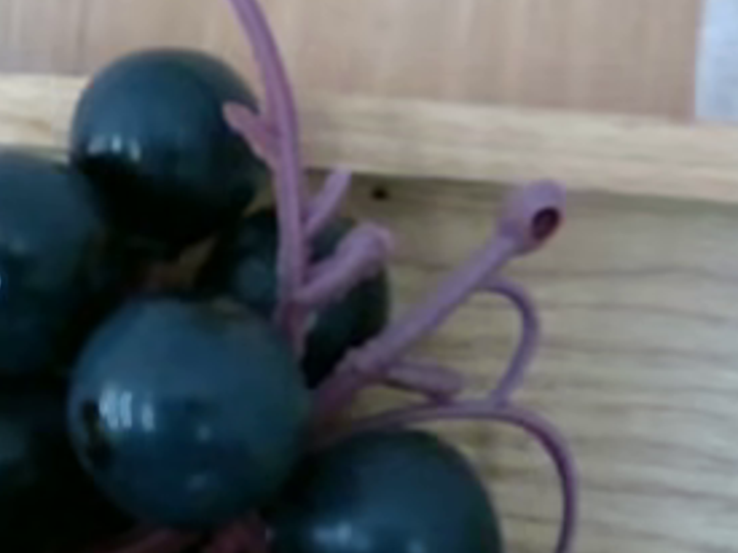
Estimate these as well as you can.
Question: need distance the surface at (637, 12) to the grapes near (130, 481)
Answer: 8.8 cm

Question: Estimate the true distance between the surface at (36, 132) and the surface at (170, 355).
Answer: 4.7 cm

Question: So how far away from us is the surface at (631, 473) in this picture?
Answer: 12.8 cm

Question: does the grapes near (130, 481) sit closer to the lens than the surface at (36, 132) does
(yes/no)
Answer: yes

Question: Quick one: the surface at (637, 12) or the surface at (170, 355), which is farther out from the camera?
Answer: the surface at (637, 12)

Question: For this image, determine the depth of the surface at (258, 296).
Answer: 9.9 cm

